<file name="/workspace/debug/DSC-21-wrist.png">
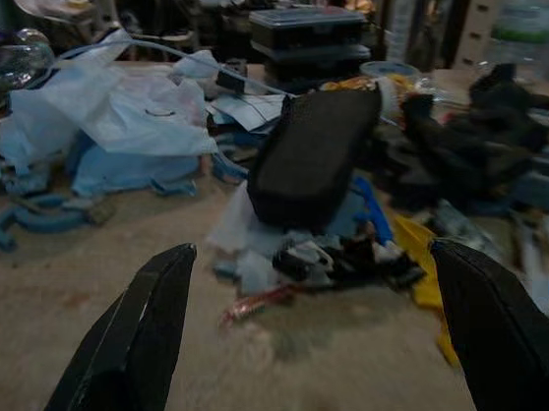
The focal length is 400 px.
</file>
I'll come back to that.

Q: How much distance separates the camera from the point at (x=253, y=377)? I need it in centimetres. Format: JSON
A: {"estimate_cm": 20.1}
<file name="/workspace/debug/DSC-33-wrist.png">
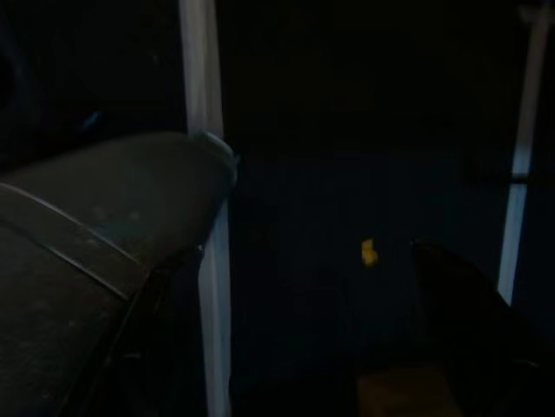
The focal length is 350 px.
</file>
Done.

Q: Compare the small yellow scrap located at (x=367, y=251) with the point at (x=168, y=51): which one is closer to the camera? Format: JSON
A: {"estimate": "point at (x=168, y=51)"}
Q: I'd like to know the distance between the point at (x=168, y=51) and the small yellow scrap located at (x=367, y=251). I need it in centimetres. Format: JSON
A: {"estimate_cm": 51.1}
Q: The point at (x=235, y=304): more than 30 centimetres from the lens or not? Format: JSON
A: {"estimate": true}
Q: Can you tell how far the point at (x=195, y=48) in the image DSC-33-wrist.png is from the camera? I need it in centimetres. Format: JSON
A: {"estimate_cm": 57.4}
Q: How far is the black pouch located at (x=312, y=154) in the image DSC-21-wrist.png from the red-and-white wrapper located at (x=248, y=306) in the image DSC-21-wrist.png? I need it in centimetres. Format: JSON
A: {"estimate_cm": 12.8}
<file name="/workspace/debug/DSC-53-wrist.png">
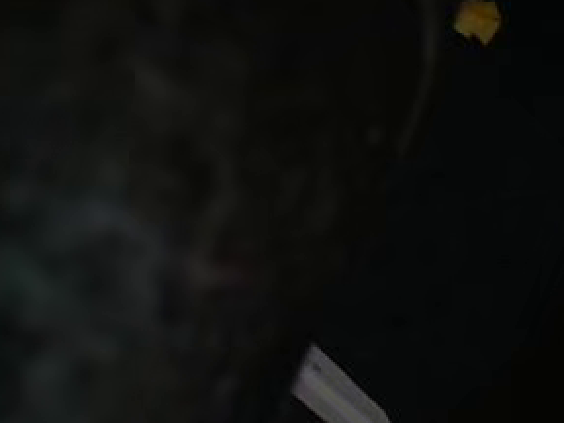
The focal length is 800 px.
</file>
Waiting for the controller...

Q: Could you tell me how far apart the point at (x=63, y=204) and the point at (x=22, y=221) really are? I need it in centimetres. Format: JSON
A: {"estimate_cm": 0.5}
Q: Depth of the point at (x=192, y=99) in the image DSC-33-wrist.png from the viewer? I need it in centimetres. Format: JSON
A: {"estimate_cm": 59.0}
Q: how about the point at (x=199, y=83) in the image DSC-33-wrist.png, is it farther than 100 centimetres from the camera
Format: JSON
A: {"estimate": false}
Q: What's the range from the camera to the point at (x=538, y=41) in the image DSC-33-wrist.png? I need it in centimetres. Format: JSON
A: {"estimate_cm": 64.8}
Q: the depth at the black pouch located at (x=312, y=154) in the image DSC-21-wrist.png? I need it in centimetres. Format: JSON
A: {"estimate_cm": 30.5}
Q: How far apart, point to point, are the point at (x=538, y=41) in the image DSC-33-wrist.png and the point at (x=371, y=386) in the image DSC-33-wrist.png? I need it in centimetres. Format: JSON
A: {"estimate_cm": 72.5}
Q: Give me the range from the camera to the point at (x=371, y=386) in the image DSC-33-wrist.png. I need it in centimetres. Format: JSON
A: {"estimate_cm": 70.0}
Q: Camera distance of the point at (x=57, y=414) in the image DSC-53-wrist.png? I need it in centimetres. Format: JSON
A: {"estimate_cm": 9.0}
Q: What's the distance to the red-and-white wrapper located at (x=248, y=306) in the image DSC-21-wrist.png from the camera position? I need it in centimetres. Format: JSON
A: {"estimate_cm": 23.4}
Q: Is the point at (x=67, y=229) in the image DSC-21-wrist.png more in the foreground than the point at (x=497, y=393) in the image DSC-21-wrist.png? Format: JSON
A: {"estimate": false}
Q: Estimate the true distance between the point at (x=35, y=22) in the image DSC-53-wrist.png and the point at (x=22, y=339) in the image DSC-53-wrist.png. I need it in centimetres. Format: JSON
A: {"estimate_cm": 3.7}
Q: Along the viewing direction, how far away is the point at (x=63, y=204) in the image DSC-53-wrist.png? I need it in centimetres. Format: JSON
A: {"estimate_cm": 9.8}
